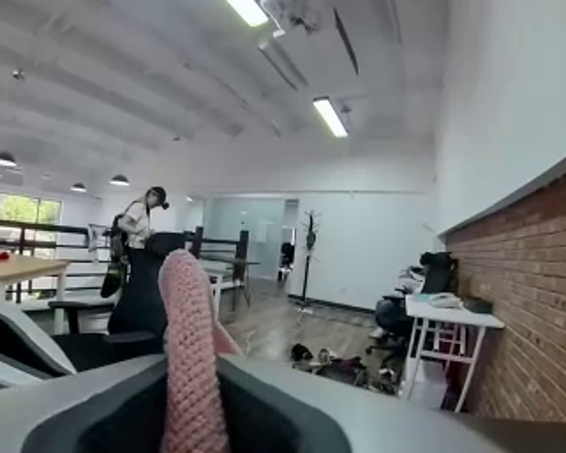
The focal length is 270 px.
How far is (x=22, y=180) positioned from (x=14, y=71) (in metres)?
2.95

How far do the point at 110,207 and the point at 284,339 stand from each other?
4.41 metres

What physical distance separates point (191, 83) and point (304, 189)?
3.10m

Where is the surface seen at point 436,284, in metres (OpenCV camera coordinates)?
(1.718, 0.627, 2.907)

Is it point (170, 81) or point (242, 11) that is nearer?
point (242, 11)

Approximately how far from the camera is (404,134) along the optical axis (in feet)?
16.29

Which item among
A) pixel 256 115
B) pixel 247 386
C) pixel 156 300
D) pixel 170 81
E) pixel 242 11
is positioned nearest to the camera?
pixel 247 386

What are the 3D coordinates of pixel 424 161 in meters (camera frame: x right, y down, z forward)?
(2.596, -1.133, 4.767)

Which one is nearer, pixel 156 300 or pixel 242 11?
pixel 156 300

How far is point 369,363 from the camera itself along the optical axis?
2699 mm

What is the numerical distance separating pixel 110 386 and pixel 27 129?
6511 millimetres

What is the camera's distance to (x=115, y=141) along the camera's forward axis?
4854mm

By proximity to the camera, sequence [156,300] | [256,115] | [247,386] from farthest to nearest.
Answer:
[256,115] → [156,300] → [247,386]

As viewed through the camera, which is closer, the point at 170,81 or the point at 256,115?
the point at 170,81

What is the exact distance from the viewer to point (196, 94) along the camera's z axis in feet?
13.68

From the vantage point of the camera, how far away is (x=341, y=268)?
17.485ft

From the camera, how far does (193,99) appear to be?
4306 millimetres

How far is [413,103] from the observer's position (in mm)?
3787

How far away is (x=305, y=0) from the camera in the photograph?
1936mm

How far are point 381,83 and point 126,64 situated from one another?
11.882ft

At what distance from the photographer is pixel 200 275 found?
0.11 metres

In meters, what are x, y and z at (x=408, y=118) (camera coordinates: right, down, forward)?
(2.151, -1.726, 4.294)

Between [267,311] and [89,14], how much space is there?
5.02 meters
